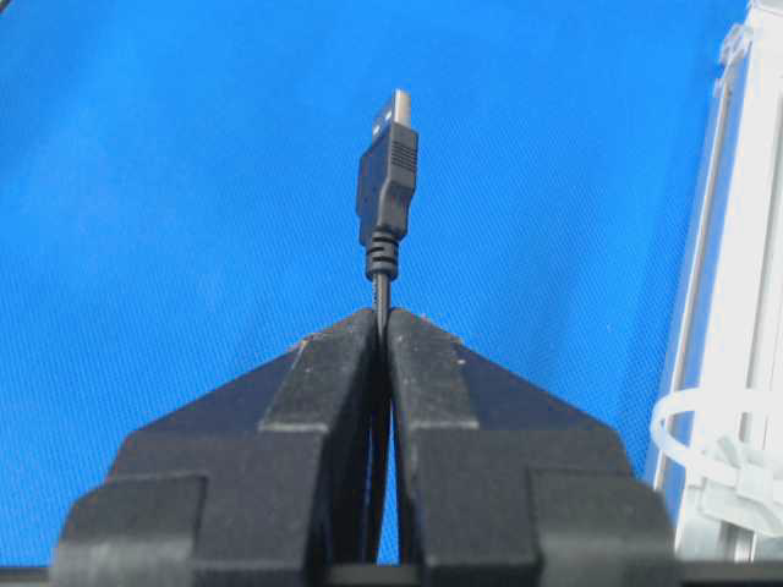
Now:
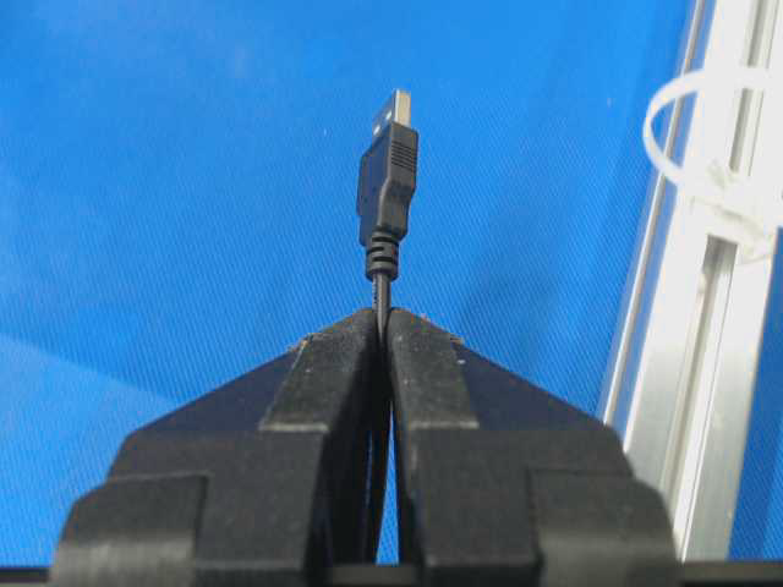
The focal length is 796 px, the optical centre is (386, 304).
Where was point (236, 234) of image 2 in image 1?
hidden
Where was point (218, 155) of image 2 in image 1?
[181, 395]
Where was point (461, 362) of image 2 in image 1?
on the gripper
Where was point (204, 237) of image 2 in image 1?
hidden
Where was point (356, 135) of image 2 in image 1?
hidden
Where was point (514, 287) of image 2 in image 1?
hidden
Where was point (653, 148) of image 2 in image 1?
[661, 443]
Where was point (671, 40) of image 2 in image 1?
[673, 251]
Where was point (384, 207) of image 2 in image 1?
moved
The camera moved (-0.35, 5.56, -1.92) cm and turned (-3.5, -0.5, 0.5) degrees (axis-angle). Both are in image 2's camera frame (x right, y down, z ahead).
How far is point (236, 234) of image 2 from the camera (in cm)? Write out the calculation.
In image 1: hidden, so can't triangulate
Depth ≈ 22.5 cm
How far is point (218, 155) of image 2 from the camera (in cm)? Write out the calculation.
In image 1: (181, 395)
Lens distortion: small
With the camera's turn undone = (181, 395) rotated by (3.5, 0.5, -0.5) degrees = (190, 348)
Shift in y = 348 - 155 = 193 px
Pixels from centre = 348 - 304 = 44 px
Depth = (focal length × move down - pixels from centre × move ahead) / shift = (796 × 5.56 - 44 × (-1.92)) / 193 = (4425.76 - (-84.48)) / 193 = 4510.24 / 193 = 23.4 cm
